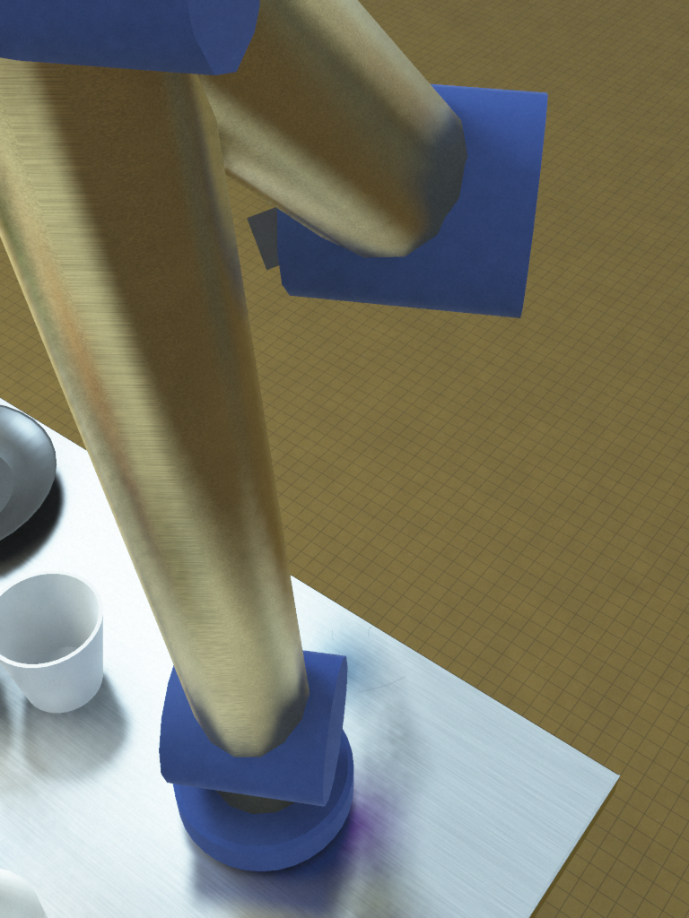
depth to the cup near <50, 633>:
0.91m
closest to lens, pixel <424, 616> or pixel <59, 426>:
pixel <424, 616>
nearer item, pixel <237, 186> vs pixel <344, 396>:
pixel <344, 396>
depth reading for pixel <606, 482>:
2.16m
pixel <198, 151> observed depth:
0.33m
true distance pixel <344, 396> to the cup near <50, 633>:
1.47m
